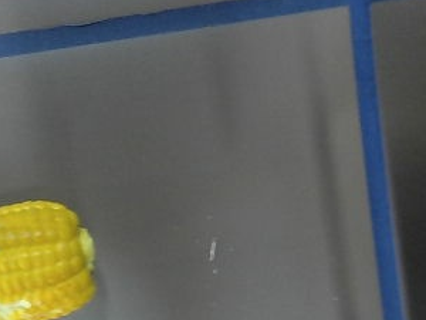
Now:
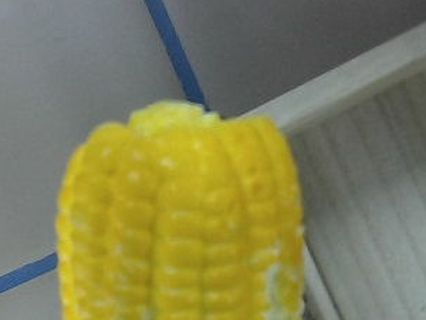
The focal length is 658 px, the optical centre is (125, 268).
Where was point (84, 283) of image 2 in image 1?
moved
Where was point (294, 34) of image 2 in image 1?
out of view
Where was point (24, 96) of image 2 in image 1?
out of view
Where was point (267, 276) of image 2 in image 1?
moved
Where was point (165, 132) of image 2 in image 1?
moved
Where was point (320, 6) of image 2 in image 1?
out of view
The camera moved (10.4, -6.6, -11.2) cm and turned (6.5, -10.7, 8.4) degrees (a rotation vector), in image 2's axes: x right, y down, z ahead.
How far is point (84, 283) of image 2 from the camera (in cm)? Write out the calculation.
Match in image 1: it moved, so can't triangulate
Depth ~ 11.9 cm
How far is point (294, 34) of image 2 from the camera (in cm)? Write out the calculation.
Match in image 1: out of view, so can't triangulate
Depth ~ 39.3 cm
